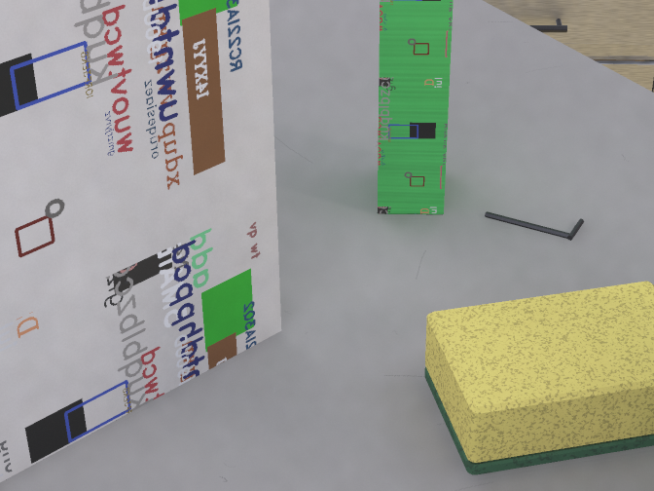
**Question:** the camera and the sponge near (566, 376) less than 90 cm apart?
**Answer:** Yes.

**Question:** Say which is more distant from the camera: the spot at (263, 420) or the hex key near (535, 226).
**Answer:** The hex key near (535, 226).

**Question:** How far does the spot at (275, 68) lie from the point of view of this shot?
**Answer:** Approx. 89 cm.

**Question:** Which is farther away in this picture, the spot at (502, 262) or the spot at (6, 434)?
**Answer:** The spot at (502, 262).

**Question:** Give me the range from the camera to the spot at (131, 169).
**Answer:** Approx. 54 cm.

